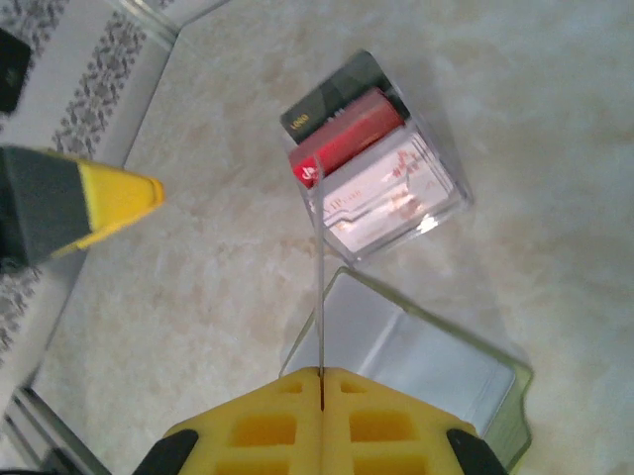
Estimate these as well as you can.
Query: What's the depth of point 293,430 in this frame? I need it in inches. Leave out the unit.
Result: 2.7
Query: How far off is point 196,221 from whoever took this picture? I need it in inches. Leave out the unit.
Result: 19.1
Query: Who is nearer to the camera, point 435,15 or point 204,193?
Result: point 435,15
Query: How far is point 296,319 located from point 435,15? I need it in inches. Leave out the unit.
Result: 12.0
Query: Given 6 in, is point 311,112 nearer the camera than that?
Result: nope
